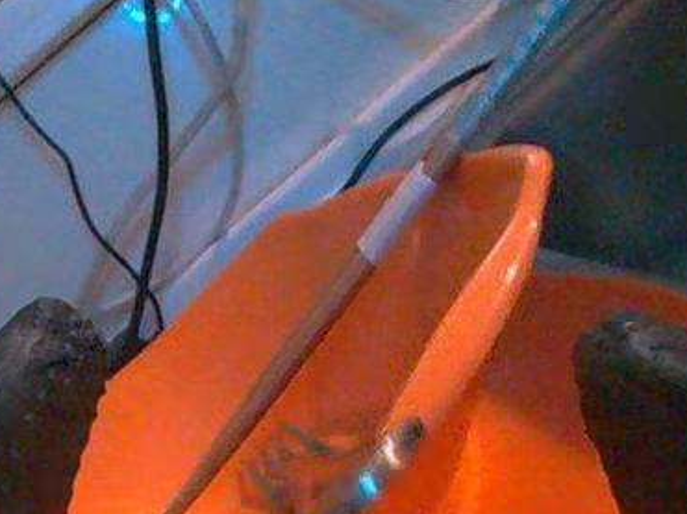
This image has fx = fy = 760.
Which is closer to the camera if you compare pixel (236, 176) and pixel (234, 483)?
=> pixel (234, 483)
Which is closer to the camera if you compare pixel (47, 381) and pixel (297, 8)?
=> pixel (47, 381)
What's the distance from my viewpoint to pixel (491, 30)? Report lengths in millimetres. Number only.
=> 522
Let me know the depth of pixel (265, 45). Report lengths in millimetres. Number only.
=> 503
